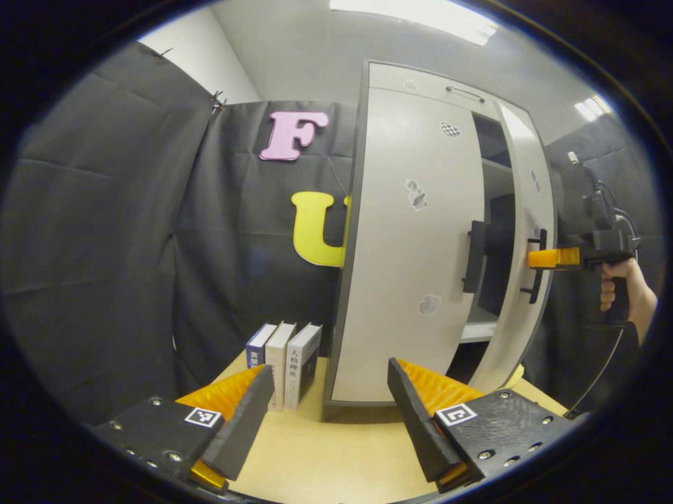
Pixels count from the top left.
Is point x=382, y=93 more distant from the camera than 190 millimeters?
Yes
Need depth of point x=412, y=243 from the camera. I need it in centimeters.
Somewhere near 41.1 centimeters.
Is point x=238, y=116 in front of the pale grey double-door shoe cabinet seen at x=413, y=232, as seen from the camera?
No
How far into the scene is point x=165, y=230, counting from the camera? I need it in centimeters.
Roughly 72.0 centimeters from the viewpoint.
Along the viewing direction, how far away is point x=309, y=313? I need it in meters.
Its depth is about 0.913 meters.
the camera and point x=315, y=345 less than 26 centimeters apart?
No
